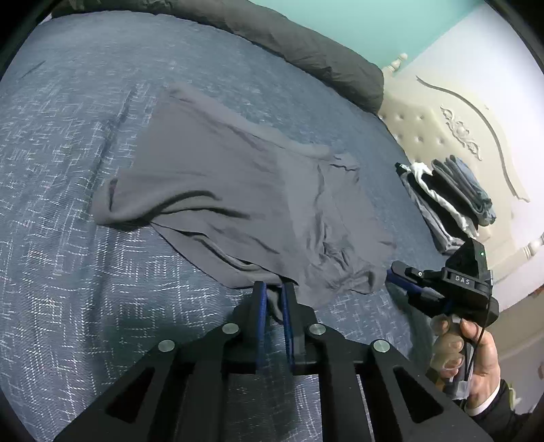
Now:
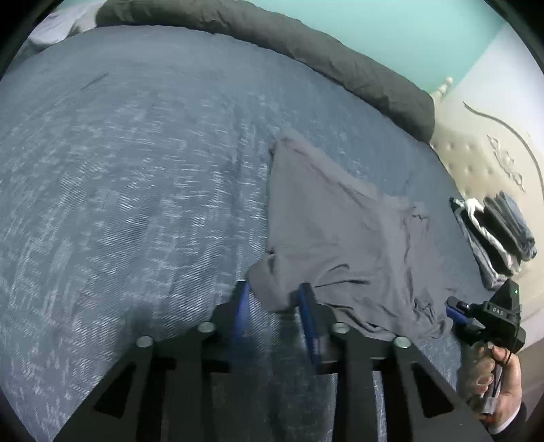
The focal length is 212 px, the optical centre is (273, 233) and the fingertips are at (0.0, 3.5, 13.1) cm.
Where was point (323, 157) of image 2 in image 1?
[214, 104]
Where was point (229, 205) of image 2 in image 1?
[100, 147]
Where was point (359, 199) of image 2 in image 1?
[253, 141]
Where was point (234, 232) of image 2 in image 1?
[101, 168]
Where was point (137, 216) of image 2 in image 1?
[33, 164]
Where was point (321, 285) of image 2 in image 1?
[171, 211]
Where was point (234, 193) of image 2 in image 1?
[110, 139]
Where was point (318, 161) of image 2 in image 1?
[205, 106]
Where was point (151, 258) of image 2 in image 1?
[35, 194]
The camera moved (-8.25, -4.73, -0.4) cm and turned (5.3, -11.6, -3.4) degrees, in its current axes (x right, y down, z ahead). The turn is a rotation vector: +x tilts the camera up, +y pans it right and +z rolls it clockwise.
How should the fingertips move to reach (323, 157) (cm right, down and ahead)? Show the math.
In image 1: (214, 104)
Lens distortion: too large to triangulate
Depth by eye ≈ 25.5 cm
Right of the camera ≈ 6.5 cm
Down from the camera ≈ -9.7 cm
From the fingertips = (right, down, depth) - fingertips = (6.5, -9.7, 25.5) - (0.0, 3.5, 13.1) = (6.5, -13.2, 12.4) cm
If I closed now, would that point be between the fingertips? no
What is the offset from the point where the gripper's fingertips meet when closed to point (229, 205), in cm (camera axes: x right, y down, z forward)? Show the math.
In image 1: (100, 147)
Lens distortion: too large to triangulate
Depth by eye ≈ 16.3 cm
Right of the camera = (x - centre x) * depth / focal length = (229 - 273) * 16.3 / 212 = -3.4 cm
Down from the camera = (y - centre y) * depth / focal length = (205 - 233) * 16.3 / 212 = -2.2 cm
From the fingertips = (right, down, depth) - fingertips = (-3.4, -2.2, 16.3) - (0.0, 3.5, 13.1) = (-3.4, -5.7, 3.2) cm
If I closed now, would that point be between the fingertips? no
